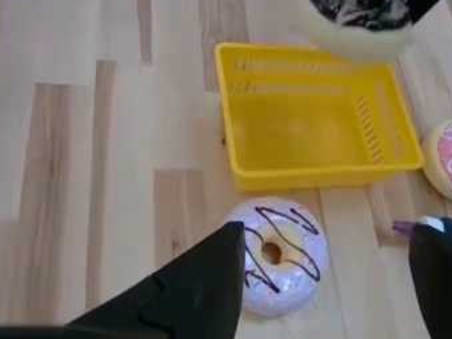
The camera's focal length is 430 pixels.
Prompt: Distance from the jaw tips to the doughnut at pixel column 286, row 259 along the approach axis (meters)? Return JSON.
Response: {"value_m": 0.171}

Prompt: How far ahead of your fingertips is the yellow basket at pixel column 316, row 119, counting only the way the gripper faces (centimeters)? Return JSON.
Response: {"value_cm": 29.5}

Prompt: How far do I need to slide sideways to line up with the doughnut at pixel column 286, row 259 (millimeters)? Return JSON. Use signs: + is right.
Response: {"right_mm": -12}

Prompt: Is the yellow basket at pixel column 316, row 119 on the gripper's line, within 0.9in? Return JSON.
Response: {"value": false}

